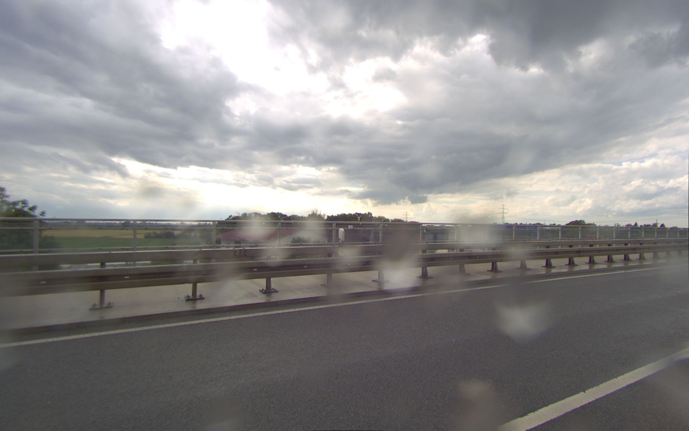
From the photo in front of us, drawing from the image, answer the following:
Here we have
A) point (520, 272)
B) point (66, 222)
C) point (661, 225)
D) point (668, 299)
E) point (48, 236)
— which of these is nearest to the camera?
point (668, 299)

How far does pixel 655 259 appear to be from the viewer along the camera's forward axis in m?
13.9

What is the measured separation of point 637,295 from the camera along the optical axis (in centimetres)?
719

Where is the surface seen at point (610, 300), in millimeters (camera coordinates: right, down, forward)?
(4940, 1473, 6613)

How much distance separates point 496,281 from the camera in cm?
832

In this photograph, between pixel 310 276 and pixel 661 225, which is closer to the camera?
pixel 310 276

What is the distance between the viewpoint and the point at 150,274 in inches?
220

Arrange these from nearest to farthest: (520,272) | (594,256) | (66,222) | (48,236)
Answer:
(66,222) → (520,272) → (594,256) → (48,236)

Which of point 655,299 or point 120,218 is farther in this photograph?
point 120,218

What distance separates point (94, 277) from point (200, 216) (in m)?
4.00

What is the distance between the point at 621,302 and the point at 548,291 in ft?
3.93

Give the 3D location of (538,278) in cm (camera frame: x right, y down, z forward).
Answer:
(482, 146, 890)

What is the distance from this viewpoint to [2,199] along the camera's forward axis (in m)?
29.5

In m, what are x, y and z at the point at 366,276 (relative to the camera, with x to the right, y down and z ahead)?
(0.44, 1.27, 8.00)

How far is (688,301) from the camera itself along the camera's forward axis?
21.9 ft

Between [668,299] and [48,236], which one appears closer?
[668,299]

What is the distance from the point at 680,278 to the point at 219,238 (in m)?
12.2

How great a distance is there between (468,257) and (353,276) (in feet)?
10.7

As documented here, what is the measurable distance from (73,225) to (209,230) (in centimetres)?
290

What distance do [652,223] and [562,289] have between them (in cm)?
2195

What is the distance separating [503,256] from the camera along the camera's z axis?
9908mm

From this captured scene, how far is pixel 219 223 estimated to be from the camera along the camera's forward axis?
940 centimetres

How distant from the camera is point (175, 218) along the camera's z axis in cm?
892
